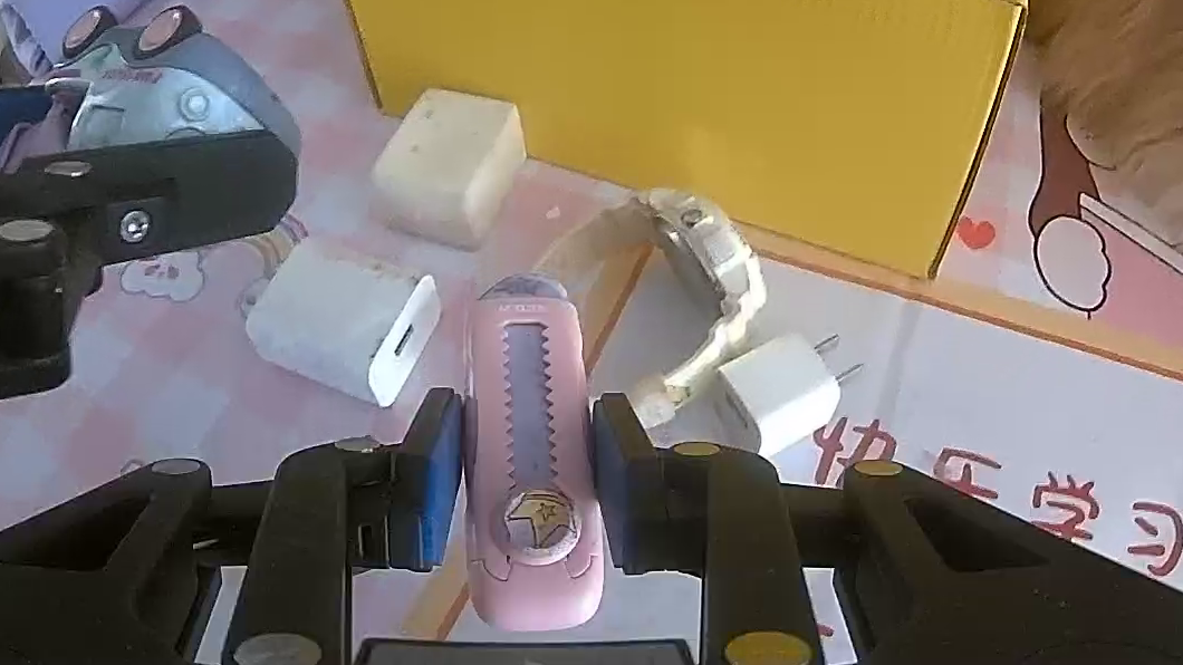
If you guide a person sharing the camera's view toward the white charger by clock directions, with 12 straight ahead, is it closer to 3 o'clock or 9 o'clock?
9 o'clock
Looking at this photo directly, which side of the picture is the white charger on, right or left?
Left
